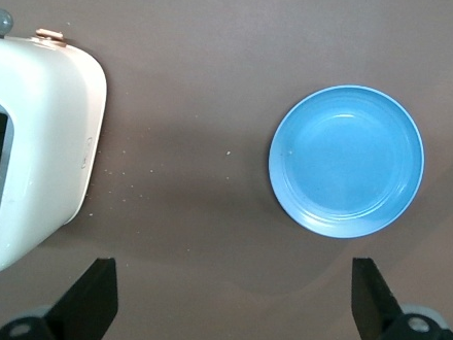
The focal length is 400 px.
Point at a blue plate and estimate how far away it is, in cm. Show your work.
Location: (346, 159)
Endpoints: (291, 217), (401, 106)
Apparent size = sqrt((401 - 291)^2 + (217 - 106)^2) = 156 px
True size ≈ 20.1 cm
Depth = focal length * true size / apparent size = 400 * 20.1 / 156 = 51.5 cm
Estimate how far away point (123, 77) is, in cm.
50.8
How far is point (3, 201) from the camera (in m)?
0.354
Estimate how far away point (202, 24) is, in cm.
50.4
